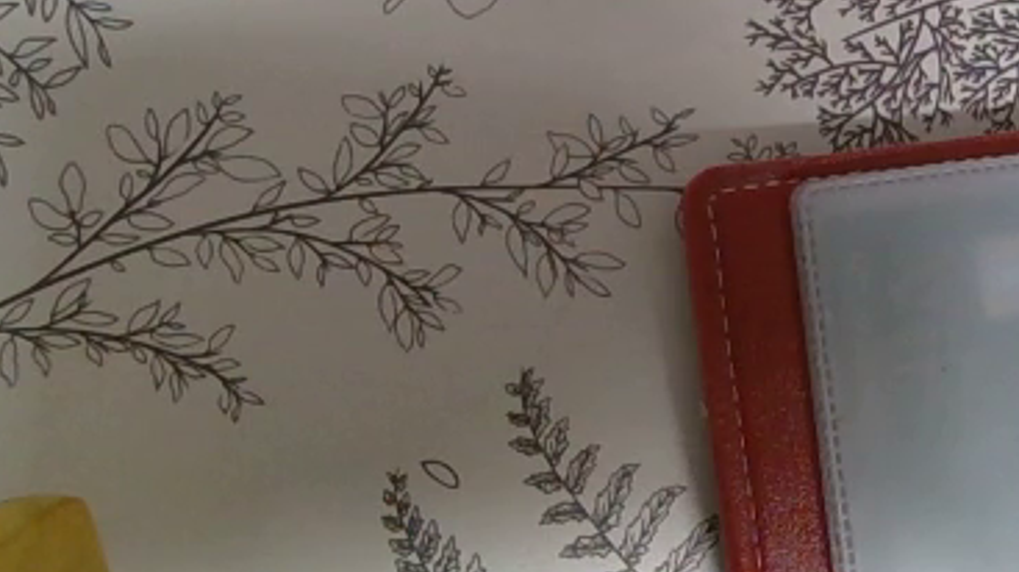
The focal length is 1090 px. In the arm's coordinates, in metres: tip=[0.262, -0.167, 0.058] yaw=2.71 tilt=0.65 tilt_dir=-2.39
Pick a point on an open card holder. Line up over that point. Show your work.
Open card holder: at (984, 448)
Going straight down, the gripper lands at: (539, 465)
Error right in the picture: about 0.058 m
Error up in the picture: about -0.001 m
Picture right, in the arm's axes = (cos(yaw), sin(yaw)) = (cos(2.71), sin(2.71)) = (-0.908, 0.418)
Picture up, in the arm's axes = (-sin(yaw), cos(yaw)) = (-0.418, -0.908)
Move = error right * picture right + error up * picture up = 0.058 * (-0.908, 0.418) + (-0.001) * (-0.418, -0.908) = (-0.052, 0.025) m
Target = tip + move = (0.262, -0.167) + (-0.052, 0.025) = (0.210, -0.142) m
Length of the move = sqrt((-0.052)^2 + 0.025^2) = 0.058 m
Lined up already (within 0.02 m)? 0.058 >= 0.02, so no
